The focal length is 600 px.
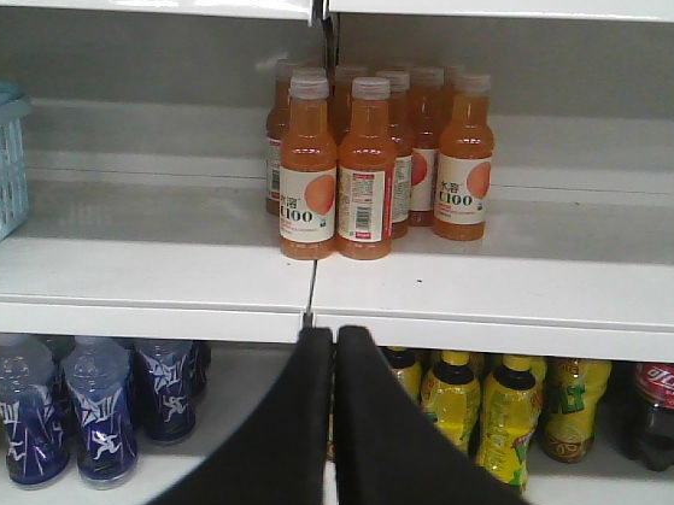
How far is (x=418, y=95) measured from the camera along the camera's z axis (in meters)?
0.704

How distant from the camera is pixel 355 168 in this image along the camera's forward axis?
0.626m

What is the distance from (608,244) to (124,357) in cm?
59.5

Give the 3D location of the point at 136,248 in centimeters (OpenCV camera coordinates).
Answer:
(-22.6, -0.4, 67.7)

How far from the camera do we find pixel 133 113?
32.95 inches

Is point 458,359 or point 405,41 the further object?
point 405,41

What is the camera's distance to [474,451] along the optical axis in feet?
2.422

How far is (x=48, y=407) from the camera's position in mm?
717

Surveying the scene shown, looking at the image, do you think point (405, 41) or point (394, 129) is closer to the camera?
point (394, 129)

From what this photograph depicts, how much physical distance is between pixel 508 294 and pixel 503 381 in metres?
0.124

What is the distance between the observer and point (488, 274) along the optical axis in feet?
2.134

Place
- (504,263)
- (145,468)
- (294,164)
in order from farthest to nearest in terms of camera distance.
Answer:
(145,468) → (504,263) → (294,164)

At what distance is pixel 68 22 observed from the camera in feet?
2.586

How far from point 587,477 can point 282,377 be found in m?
0.810

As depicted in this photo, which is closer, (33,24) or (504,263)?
(504,263)

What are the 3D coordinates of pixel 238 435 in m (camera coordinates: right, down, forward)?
(-0.013, 0.024, 0.079)

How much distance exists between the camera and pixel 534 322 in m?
0.566

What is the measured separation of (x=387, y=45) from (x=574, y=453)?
23.29 inches

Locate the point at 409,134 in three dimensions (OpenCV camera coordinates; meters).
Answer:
(0.082, -0.135, 0.675)

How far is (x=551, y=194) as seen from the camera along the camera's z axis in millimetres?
861

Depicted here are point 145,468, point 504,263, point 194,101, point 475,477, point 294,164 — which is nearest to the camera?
point 475,477

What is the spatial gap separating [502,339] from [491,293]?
0.059 meters

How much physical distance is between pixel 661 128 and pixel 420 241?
1.302 ft
